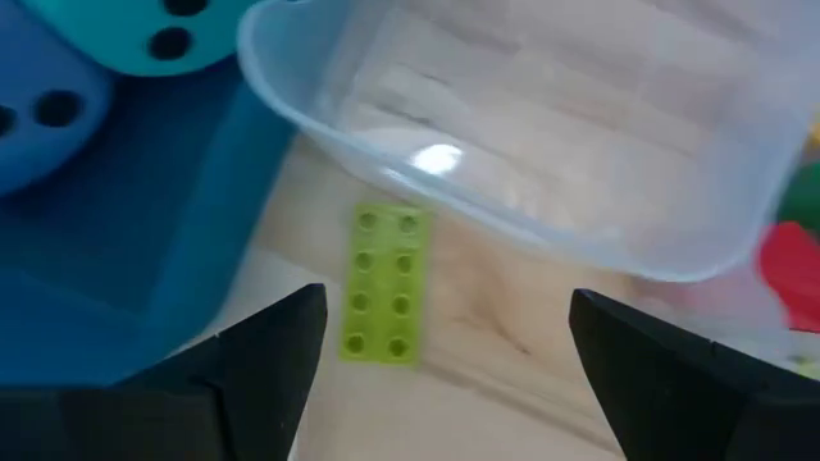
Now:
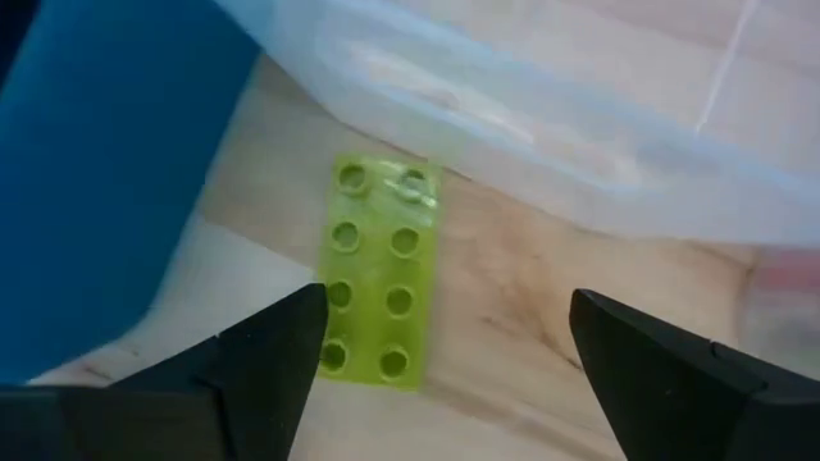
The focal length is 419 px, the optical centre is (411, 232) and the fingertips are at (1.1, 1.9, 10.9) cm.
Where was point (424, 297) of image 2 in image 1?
[418, 302]
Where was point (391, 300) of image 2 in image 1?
[395, 305]
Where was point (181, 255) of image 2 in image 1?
[242, 274]
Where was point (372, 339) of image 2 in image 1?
[383, 332]
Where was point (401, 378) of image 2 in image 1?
[403, 358]
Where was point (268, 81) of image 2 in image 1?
[303, 147]
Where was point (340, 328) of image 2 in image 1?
[360, 325]
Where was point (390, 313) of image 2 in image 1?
[395, 314]
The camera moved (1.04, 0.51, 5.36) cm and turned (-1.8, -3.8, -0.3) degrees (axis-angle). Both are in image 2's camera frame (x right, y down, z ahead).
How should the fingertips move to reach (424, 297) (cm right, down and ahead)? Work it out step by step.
In image 1: (418, 302)
Lens distortion: small
With the camera's turn undone = (418, 302) rotated by (1.8, 3.8, 0.3) degrees = (445, 289)
Parallax in x = 445 - 424 = 21 px
Pixels from centre = 445 - 411 = 34 px
Depth = (focal length * move right - pixels from centre * move ahead) / parallax = (419 * 1.04 - 34 * 5.36) / 21 = (435.76 - 182.24) / 21 = 253.52 / 21 = 12.1 cm
Right of the camera = (x - centre x) * depth / focal length = (424 - 411) * 12.1 / 419 = 0.4 cm
Down from the camera = (y - centre y) * depth / focal length = (297 - 232) * 12.1 / 419 = 1.9 cm
Offset = (right, down, depth) - fingertips = (0.4, 1.9, 12.1) - (1.1, 1.9, 10.9) = (-0.7, 0.0, 1.2) cm
Would the fingertips close on that exact spot? maybe
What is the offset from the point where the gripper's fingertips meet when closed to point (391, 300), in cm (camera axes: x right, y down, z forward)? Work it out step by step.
In image 1: (395, 305)
Lens distortion: small
With the camera's turn undone = (395, 305) rotated by (1.8, 3.8, 0.3) degrees = (422, 291)
Parallax in x = 422 - 391 = 31 px
Pixels from centre = 422 - 411 = 11 px
Depth = (focal length * move right - pixels from centre * move ahead) / parallax = (419 * 1.04 - 11 * 5.36) / 31 = (435.76 - 58.96) / 31 = 376.8 / 31 = 12.2 cm
Right of the camera = (x - centre x) * depth / focal length = (391 - 411) * 12.2 / 419 = -0.6 cm
Down from the camera = (y - centre y) * depth / focal length = (300 - 232) * 12.2 / 419 = 2.0 cm
Offset = (right, down, depth) - fingertips = (-0.6, 2.0, 12.2) - (1.1, 1.9, 10.9) = (-1.7, 0.1, 1.3) cm
Would the fingertips close on that exact spot? maybe
